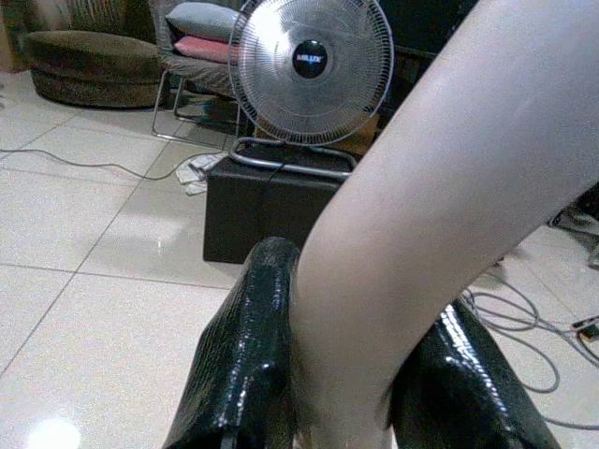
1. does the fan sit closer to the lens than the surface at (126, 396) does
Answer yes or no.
No
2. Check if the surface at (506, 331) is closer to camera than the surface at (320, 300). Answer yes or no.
No
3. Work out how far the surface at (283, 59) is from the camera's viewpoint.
96.5 cm
